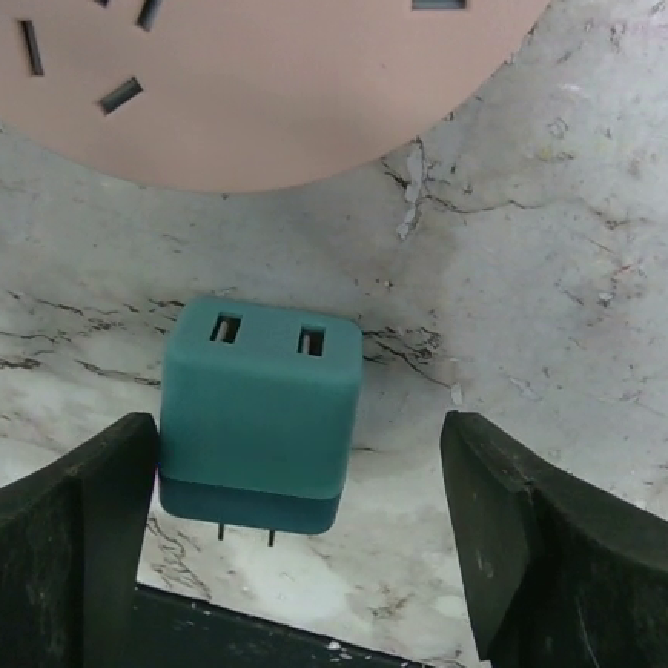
Q1. what is distance of the teal cube-shaped plug adapter to the camera
In inches, please.
A1. around 5.1 in

Q2. width of the teal cube-shaped plug adapter? In inches, please.
A2. around 1.5 in

